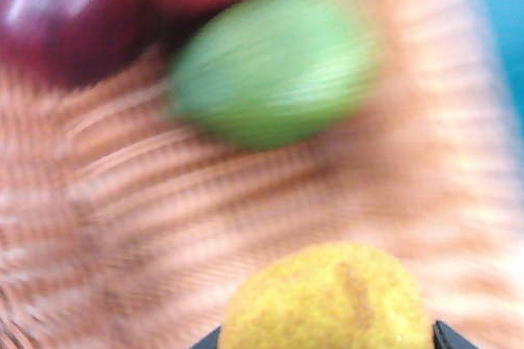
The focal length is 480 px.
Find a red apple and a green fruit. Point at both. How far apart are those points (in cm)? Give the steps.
Red apple: at (69, 25), depth ~ 16.6 cm
Green fruit: at (279, 67), depth ~ 16.8 cm
Offset in the image plane ~ 7.4 cm
Depth offset = 16.8 - 16.6 = 0.2 cm
Distance = sqrt(offset in the image plane**2 + depth offset**2) = sqrt(7.4**2 + 0.2**2) = 7.4 cm
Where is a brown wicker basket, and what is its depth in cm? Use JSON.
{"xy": [132, 221], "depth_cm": 21.3}
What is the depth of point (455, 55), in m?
0.17
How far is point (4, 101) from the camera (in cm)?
19.0
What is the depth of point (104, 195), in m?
0.21
